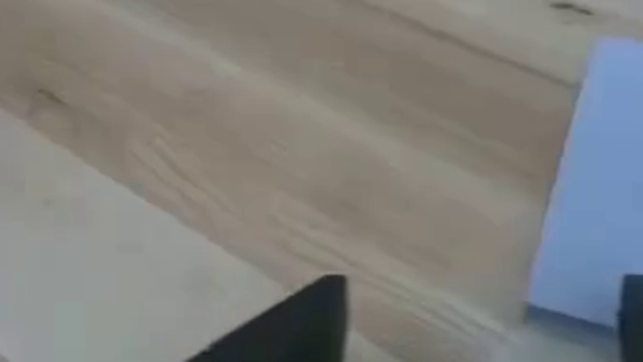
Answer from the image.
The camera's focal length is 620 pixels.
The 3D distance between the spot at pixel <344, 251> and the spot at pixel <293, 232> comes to 13 mm.
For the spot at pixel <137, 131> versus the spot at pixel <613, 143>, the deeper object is the spot at pixel <137, 131>.
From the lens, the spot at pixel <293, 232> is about 140 mm away.
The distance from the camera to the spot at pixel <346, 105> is 156 mm.
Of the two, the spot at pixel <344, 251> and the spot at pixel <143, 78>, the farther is the spot at pixel <143, 78>.
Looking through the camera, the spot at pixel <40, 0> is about 206 mm away.
